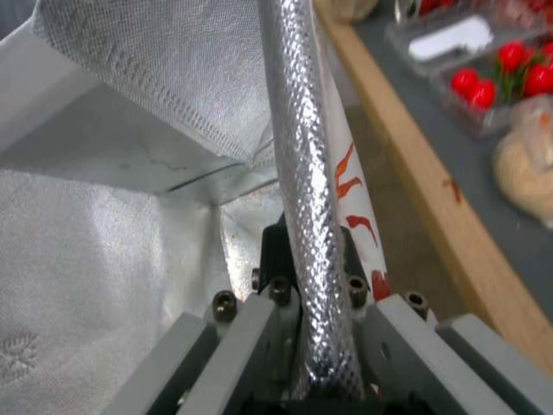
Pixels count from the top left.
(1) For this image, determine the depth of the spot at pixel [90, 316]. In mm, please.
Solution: Somewhere near 203 millimetres.
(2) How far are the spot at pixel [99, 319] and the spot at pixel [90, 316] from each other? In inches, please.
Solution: The distance is about 0.3 inches.
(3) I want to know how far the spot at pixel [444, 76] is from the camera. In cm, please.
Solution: The camera is 34.9 centimetres from the spot at pixel [444, 76].
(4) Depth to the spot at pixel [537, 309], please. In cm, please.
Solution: Estimated at 21.0 centimetres.
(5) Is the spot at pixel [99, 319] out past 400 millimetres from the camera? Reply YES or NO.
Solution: NO.
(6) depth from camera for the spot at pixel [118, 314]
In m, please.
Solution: About 0.218 metres.
